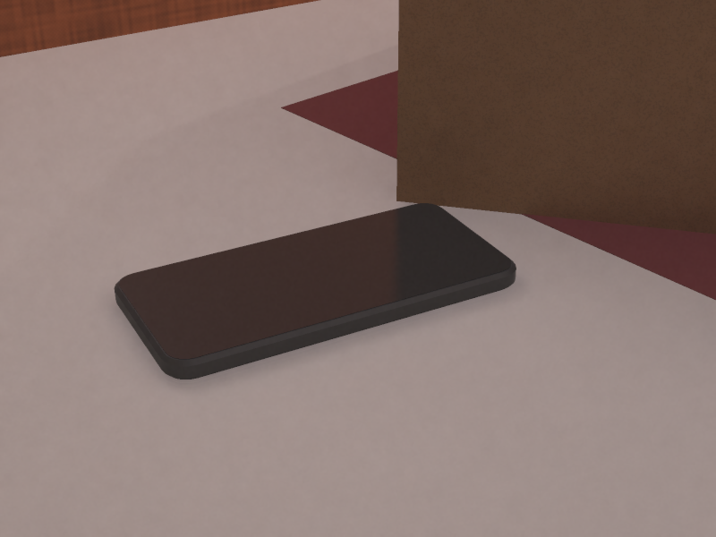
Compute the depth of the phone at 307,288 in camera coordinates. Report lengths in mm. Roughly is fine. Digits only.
437
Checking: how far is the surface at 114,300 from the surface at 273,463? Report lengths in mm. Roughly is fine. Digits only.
120
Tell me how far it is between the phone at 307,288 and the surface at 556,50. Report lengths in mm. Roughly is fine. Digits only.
142
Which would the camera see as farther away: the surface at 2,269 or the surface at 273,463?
surface at 2,269
